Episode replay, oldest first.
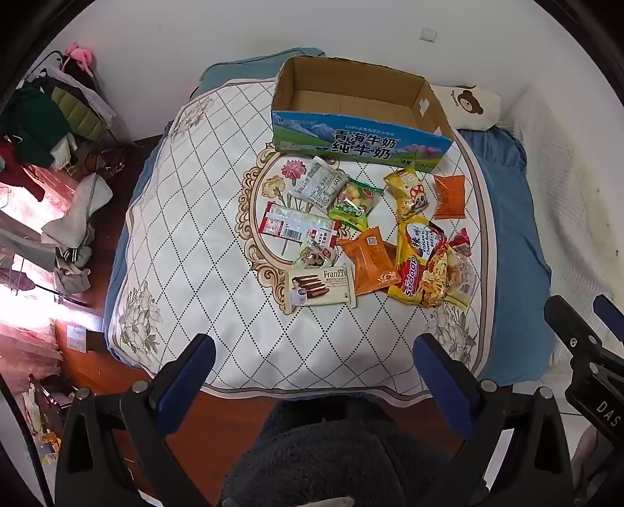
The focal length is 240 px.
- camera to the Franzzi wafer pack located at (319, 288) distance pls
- About 0.358 m.
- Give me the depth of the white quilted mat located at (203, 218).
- About 0.380 m.
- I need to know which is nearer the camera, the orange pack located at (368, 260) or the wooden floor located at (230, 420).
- The orange pack.
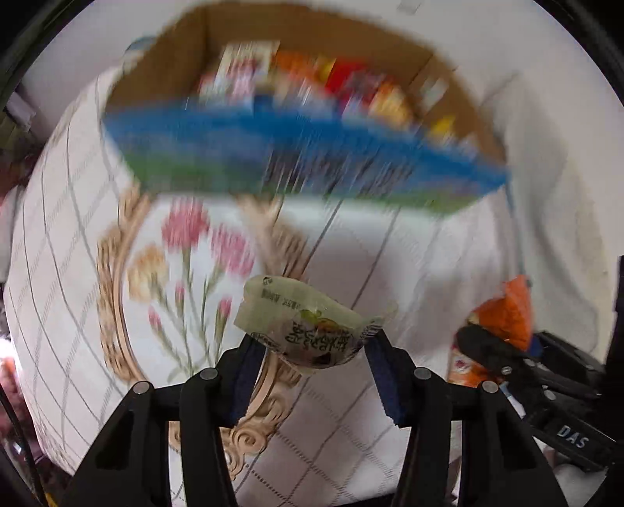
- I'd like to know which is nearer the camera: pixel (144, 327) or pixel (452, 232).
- Pixel (144, 327).
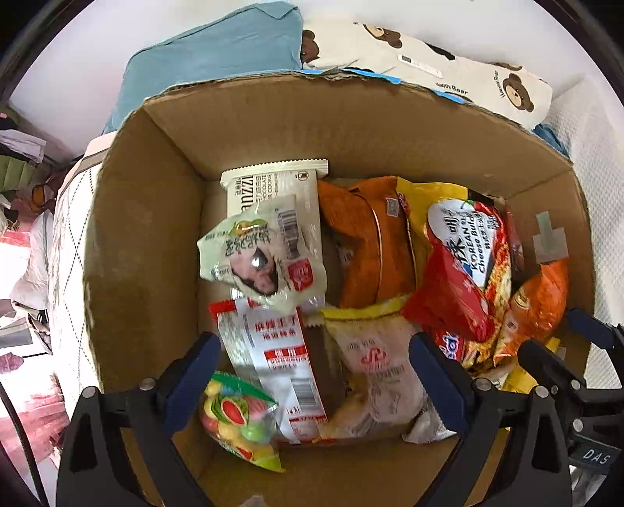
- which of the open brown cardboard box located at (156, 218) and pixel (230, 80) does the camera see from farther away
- The open brown cardboard box located at (156, 218).
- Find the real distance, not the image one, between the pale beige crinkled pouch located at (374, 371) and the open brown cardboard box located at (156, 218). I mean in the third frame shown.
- About 0.158 m.
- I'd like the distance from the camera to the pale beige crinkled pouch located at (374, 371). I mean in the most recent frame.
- About 0.128 m.
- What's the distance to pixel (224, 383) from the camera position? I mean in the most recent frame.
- About 0.133 m.
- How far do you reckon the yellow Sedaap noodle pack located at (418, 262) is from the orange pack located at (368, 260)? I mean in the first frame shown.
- About 0.080 m.
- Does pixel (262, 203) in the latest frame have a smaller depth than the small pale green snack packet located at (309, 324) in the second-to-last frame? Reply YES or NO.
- NO.
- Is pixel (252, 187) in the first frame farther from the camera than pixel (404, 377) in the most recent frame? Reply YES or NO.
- YES.
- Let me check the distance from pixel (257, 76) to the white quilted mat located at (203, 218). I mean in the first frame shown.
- About 1.086 m.
